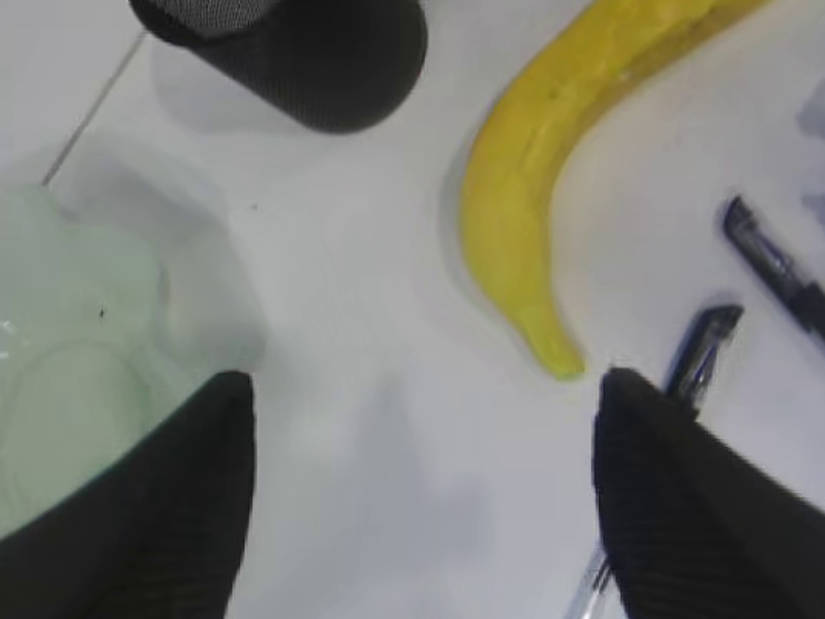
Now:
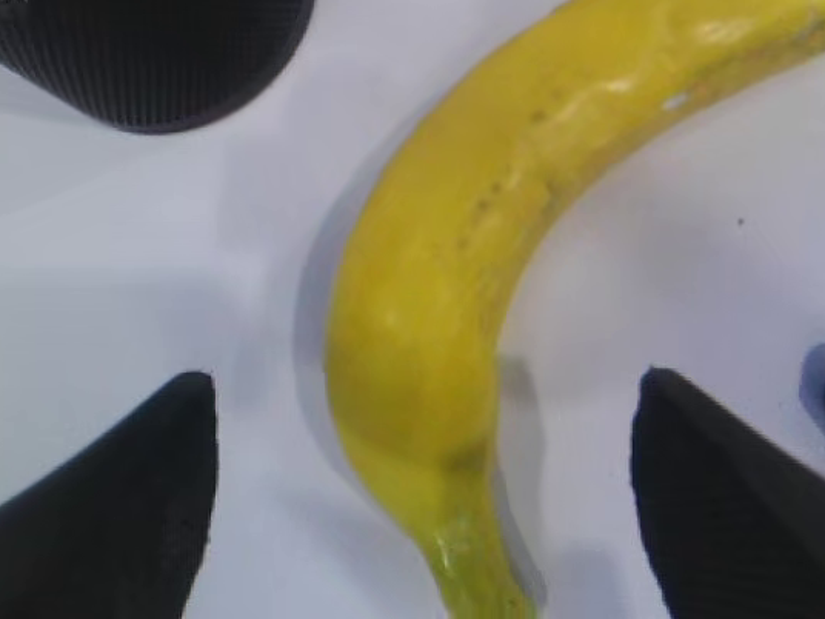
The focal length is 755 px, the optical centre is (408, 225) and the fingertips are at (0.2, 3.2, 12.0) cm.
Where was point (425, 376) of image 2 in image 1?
[509, 233]
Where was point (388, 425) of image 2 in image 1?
[493, 261]
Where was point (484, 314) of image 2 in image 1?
[536, 201]
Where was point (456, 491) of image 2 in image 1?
[530, 291]
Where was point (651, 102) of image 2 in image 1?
[611, 78]
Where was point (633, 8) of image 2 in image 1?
[597, 29]
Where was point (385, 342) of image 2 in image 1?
[486, 221]
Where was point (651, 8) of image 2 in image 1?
[606, 27]
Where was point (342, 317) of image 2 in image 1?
[464, 211]
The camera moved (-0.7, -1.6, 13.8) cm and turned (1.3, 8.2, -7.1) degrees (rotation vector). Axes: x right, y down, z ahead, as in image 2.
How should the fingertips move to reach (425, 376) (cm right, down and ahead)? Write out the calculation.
Match in image 1: (509, 233)
Lens distortion: small
Corrected for the turn = (509, 233) rotated by (-1.3, -8.2, 7.1) degrees = (398, 256)
Parallax in y = 256 - 376 = -120 px
Pixels from centre = 256 - 225 = 31 px
Depth = (focal length · move down - pixels from centre · move ahead) / parallax = (755 · (-1.6) - 31 · 13.8) / (-120) = (-1208 - 427.8) / (-120) = -1635.8 / (-120) = 13.6 cm
Right of the camera = (x - centre x) · depth / focal length = (425 - 408) · 13.6 / 755 = 0.3 cm
Down from the camera = (y - centre y) · depth / focal length = (376 - 225) · 13.6 / 755 = 2.7 cm
Offset = (right, down, depth) - fingertips = (0.3, 2.7, 13.6) - (0.2, 3.2, 12.0) = (0.1, -0.5, 1.6) cm
Between the fingers? no
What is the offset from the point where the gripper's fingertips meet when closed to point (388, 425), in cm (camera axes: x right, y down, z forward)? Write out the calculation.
Match in image 1: (493, 261)
Lens distortion: small
Corrected for the turn = (493, 261) rotated by (-1.3, -8.2, 7.1) degrees = (379, 281)
Parallax in y = 281 - 425 = -144 px
Pixels from centre = 281 - 225 = 56 px
Depth = (focal length · move down - pixels from centre · move ahead) / parallax = (755 · (-1.6) - 56 · 13.8) / (-144) = (-1208 - 772.8) / (-144) = -1980.8 / (-144) = 13.8 cm
Right of the camera = (x - centre x) · depth / focal length = (388 - 408) · 13.8 / 755 = -0.4 cm
Down from the camera = (y - centre y) · depth / focal length = (425 - 225) · 13.8 / 755 = 3.7 cm
Offset = (right, down, depth) - fingertips = (-0.4, 3.7, 13.8) - (0.2, 3.2, 12.0) = (-0.6, 0.5, 1.8) cm
Between the fingers? maybe
